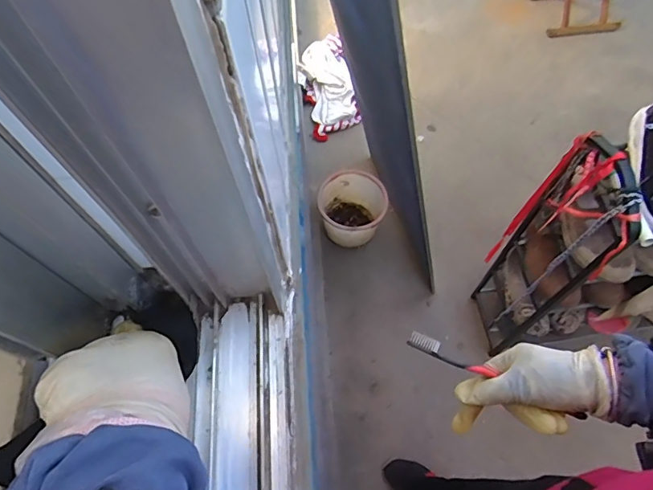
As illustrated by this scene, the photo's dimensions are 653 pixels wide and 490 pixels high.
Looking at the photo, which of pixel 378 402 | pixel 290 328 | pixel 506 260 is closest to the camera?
pixel 290 328

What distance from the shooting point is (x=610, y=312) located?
40.20 inches

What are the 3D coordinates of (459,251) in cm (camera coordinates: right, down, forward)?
(39.5, 2.0, 140.2)

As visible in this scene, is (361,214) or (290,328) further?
(361,214)

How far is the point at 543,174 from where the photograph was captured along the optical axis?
1537 mm

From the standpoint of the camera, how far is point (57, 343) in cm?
33.0

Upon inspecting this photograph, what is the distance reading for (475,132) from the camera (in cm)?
181.2

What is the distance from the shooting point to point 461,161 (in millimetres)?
1786

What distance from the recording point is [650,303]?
92.1 centimetres

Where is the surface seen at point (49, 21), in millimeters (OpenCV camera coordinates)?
(-88, -71, 155)

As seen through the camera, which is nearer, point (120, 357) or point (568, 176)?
point (120, 357)

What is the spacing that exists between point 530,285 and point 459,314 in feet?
1.395

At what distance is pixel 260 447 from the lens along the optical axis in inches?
13.64

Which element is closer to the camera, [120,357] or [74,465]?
[74,465]

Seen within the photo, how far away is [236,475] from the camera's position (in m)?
0.339

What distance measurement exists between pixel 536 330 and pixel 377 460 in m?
0.529

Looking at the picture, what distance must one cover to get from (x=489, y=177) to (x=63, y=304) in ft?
5.534

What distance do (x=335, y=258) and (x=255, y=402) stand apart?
1.063m

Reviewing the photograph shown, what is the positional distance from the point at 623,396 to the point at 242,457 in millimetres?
312

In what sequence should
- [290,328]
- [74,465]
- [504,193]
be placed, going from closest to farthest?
[74,465]
[290,328]
[504,193]

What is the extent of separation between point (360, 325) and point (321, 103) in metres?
0.820

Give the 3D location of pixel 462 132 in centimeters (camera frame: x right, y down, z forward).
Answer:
(51.4, -42.7, 179.0)

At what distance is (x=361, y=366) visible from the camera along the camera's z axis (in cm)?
132.4
